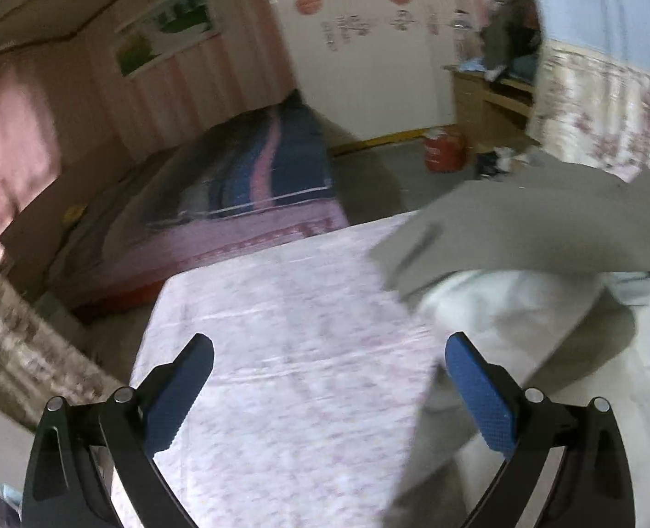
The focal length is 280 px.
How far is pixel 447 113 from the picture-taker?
2117mm

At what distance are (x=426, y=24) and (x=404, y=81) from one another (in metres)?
0.582

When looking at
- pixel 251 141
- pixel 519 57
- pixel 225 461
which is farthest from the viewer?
pixel 251 141

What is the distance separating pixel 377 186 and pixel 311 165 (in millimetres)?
825

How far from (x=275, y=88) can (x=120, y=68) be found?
180.5cm

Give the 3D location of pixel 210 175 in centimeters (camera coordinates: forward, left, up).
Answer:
(128.7, 57.1, 43.8)

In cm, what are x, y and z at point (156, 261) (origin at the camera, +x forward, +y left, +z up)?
(121.5, 82.4, 0.6)

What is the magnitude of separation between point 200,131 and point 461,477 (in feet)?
10.572

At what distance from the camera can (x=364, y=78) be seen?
1.922 m

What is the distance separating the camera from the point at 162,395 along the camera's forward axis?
6.8 centimetres

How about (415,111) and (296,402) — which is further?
(415,111)

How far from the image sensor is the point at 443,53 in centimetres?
174.6

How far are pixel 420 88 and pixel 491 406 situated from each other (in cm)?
255.9

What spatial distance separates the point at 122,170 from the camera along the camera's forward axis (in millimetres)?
2436

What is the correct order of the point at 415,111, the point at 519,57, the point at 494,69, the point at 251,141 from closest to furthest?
the point at 519,57, the point at 494,69, the point at 251,141, the point at 415,111

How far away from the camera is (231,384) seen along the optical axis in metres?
0.248

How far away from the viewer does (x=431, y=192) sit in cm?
162.5

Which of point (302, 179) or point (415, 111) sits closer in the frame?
point (302, 179)

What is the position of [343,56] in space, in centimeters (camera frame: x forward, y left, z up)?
(179.5, -14.1, 163.1)

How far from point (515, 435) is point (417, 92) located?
256.7 cm

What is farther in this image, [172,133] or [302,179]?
[172,133]

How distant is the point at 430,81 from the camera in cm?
192.5

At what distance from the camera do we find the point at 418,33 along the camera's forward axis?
164.1 centimetres
